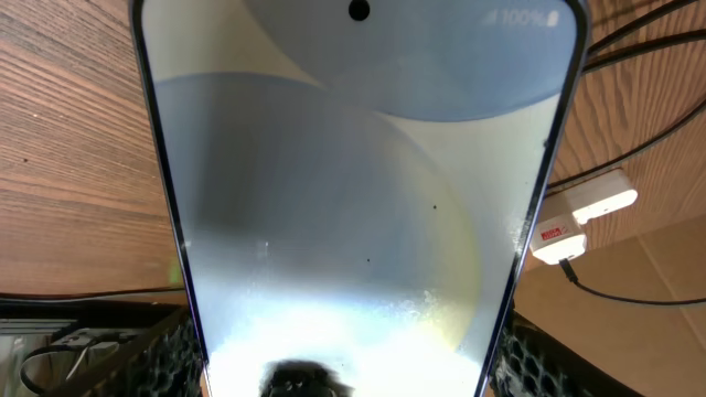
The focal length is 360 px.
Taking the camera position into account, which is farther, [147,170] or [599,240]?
[599,240]

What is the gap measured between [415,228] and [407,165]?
0.014 meters

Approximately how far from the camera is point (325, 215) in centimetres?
7.7

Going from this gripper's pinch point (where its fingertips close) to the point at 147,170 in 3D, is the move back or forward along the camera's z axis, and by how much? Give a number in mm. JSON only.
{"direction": "forward", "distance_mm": 106}

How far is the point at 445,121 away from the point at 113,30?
0.422ft

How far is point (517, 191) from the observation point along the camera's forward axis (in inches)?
2.88

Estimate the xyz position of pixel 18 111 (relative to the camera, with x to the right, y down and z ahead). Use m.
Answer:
(-0.142, -0.037, 0.150)

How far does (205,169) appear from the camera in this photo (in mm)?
73

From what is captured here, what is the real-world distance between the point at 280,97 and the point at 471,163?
4.0cm

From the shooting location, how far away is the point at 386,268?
0.082 meters

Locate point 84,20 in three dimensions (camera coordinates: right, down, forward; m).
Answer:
(-0.093, -0.062, 0.123)

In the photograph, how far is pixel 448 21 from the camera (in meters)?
0.062

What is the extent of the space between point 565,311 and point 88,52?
78.1cm

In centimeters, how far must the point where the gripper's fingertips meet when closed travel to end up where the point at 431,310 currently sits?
2.3

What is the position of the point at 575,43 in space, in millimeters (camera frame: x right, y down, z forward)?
(38, -27, 61)

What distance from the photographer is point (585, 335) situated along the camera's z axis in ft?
2.110

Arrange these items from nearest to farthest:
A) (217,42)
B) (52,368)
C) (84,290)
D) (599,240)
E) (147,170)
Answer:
(217,42), (147,170), (84,290), (52,368), (599,240)

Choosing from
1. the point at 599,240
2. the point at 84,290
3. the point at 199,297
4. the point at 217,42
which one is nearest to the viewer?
the point at 217,42

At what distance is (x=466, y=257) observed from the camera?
0.080m

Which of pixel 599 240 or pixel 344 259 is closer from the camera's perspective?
pixel 344 259

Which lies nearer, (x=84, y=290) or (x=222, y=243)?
(x=222, y=243)

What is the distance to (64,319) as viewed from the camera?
348mm

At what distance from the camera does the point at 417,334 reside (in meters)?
0.089

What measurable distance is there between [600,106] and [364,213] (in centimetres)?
23.9

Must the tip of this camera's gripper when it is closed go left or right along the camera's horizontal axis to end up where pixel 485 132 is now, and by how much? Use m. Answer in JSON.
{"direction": "right", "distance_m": 0.027}

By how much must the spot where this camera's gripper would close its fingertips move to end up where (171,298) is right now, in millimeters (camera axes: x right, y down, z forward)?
(-207, 80, 312)
